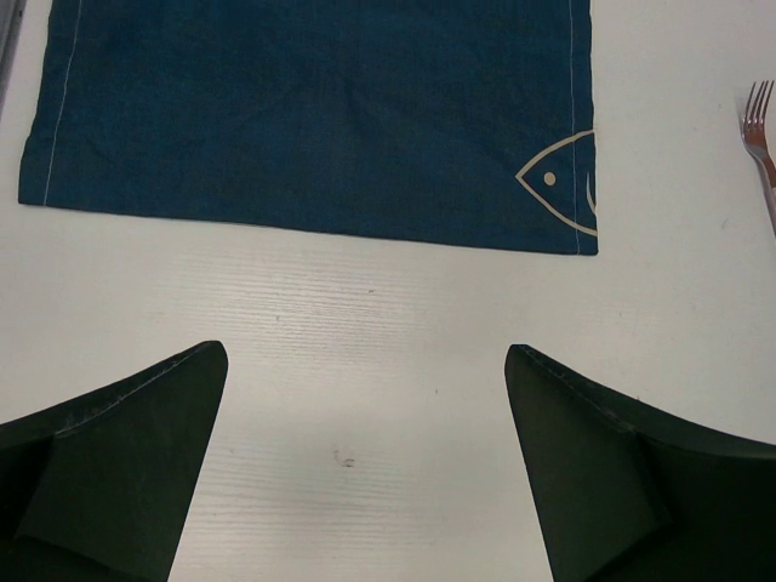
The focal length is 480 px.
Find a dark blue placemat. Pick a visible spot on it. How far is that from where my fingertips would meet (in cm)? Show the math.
Where the fingertips would meet: pixel (365, 352), depth ≈ 14.9 cm
Dark blue placemat: pixel (414, 120), depth ≈ 39.5 cm
Ahead = object depth − fingertip depth = 39.5 − 14.9 = 24.6 cm
Right of the fingertips ≈ 3.1 cm
Down from the fingertips ≈ -16.6 cm
Total distance = √(ahead² + right² + down²) = √(24.6² + 3.1² + (-16.6)²) = 29.8 cm
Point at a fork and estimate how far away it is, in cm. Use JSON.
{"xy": [753, 121], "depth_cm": 44.3}
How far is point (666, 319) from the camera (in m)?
0.400
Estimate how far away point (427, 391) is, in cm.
36.4
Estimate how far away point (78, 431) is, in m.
0.079
